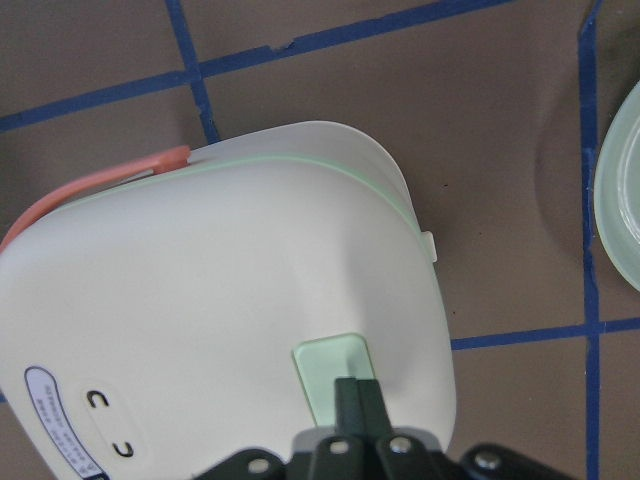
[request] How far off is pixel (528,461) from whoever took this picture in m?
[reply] about 0.105 metres
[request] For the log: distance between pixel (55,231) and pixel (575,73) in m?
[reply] about 0.291 metres
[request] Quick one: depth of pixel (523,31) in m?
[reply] about 0.276 metres
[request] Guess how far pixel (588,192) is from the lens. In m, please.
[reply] about 0.306 metres
